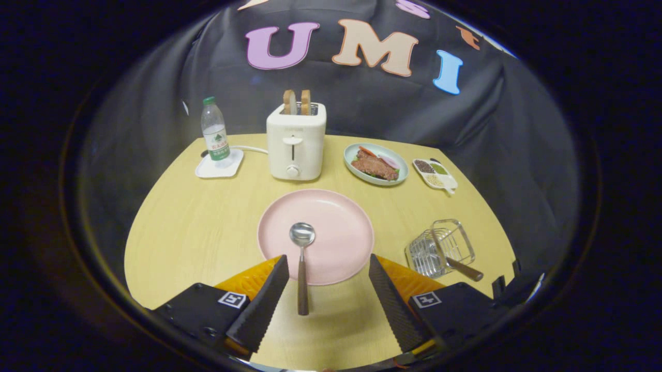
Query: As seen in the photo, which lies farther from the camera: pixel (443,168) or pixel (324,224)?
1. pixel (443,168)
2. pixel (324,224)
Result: 1
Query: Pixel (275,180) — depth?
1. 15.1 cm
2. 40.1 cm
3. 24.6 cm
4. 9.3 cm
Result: 2
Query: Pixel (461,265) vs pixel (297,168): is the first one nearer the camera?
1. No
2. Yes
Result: 2
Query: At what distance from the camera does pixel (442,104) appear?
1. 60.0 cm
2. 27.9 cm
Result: 1
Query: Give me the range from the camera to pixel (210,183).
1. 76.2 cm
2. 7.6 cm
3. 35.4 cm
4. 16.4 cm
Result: 3
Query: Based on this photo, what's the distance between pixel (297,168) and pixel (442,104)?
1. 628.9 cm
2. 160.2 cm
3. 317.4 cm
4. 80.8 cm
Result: 4
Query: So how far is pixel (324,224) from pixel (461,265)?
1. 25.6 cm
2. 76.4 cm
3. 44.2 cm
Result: 1
